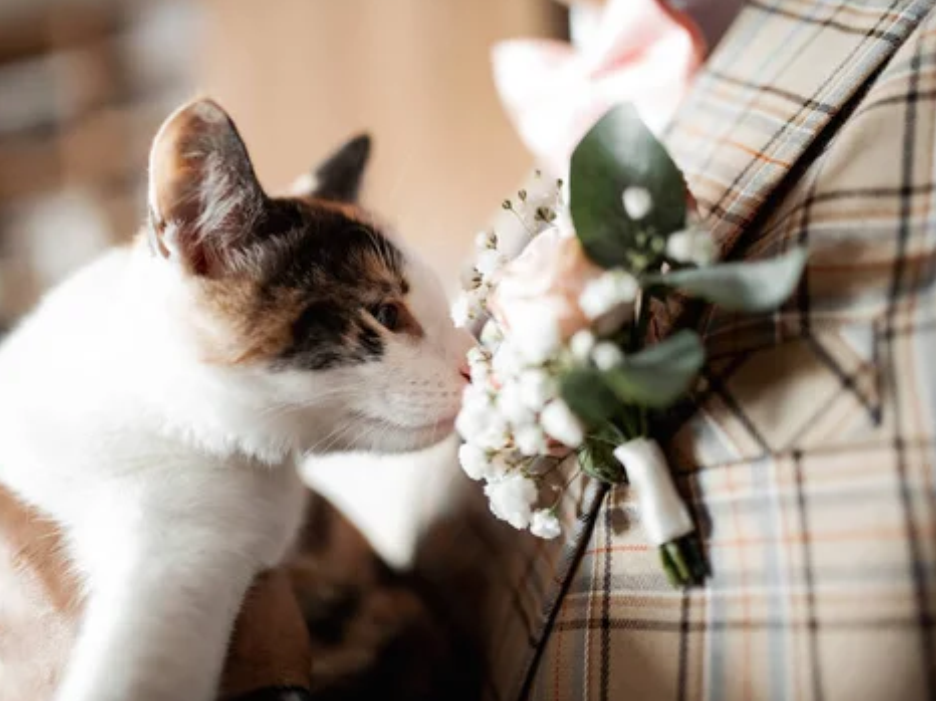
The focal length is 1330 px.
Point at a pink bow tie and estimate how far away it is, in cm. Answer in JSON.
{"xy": [601, 69], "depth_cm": 53.0}
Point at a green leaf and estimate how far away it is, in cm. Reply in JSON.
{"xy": [611, 177], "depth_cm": 38.4}
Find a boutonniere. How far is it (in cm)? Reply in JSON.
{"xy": [595, 336], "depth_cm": 38.5}
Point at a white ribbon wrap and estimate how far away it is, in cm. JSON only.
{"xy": [653, 491], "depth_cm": 39.4}
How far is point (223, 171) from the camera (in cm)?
46.8
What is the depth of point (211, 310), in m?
0.48
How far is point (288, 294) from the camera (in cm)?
48.8
